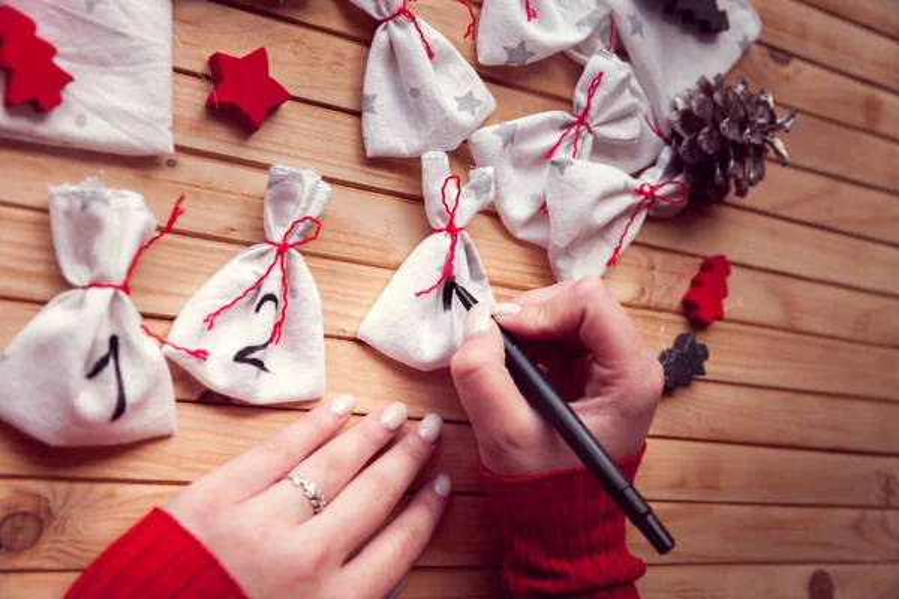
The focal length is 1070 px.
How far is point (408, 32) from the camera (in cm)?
52.2
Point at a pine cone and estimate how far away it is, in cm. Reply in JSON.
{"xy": [725, 137], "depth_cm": 57.8}
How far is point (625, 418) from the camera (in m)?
0.50
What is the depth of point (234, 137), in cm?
49.8
